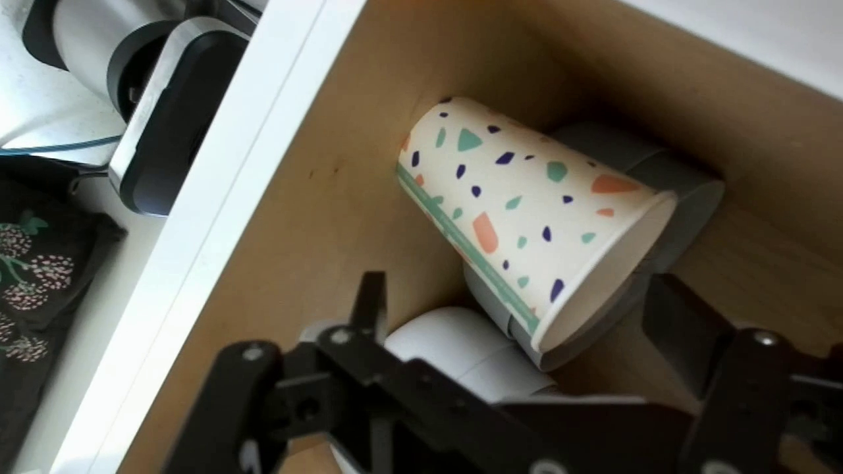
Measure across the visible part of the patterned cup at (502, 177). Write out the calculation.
Actual span ≈ 12.0 cm
Edge pixels: (429, 111), (619, 285)
Span in pixels = √((619 − 429)² + (285 − 111)²) = 258 px
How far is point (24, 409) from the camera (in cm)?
104.7
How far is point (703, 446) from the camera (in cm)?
7.4
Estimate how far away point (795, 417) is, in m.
0.113
